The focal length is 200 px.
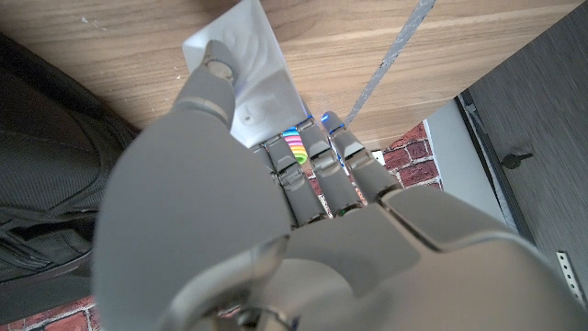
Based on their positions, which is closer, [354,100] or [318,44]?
[318,44]

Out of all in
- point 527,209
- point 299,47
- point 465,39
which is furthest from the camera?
point 527,209

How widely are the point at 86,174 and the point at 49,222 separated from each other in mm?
66

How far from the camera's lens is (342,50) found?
0.223m

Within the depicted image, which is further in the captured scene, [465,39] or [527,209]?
[527,209]

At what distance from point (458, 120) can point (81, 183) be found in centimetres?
198.2

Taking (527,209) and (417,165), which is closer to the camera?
(417,165)

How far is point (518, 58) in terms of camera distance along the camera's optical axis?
3.752 ft

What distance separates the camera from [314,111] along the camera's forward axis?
1.103 feet

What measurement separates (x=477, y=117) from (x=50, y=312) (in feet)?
7.368

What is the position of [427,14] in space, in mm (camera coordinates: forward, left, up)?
(203, -138, 143)

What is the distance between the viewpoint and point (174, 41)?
0.172 metres

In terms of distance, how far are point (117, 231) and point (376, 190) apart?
10.1 cm

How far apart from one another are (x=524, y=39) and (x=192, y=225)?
0.445 meters

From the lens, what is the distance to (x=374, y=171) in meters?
0.113

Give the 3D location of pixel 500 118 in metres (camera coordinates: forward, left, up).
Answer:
(1.296, -1.337, 0.307)

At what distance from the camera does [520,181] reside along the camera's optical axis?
127.7cm

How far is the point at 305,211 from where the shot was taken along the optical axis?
0.115 metres

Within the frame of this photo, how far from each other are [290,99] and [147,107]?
0.198 meters

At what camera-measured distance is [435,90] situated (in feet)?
1.184

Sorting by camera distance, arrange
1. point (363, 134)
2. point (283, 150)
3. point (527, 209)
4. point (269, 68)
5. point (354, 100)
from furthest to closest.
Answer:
point (527, 209)
point (363, 134)
point (354, 100)
point (283, 150)
point (269, 68)

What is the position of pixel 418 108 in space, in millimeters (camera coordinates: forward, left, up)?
(415, -262, 117)

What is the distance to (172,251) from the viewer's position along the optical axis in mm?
41
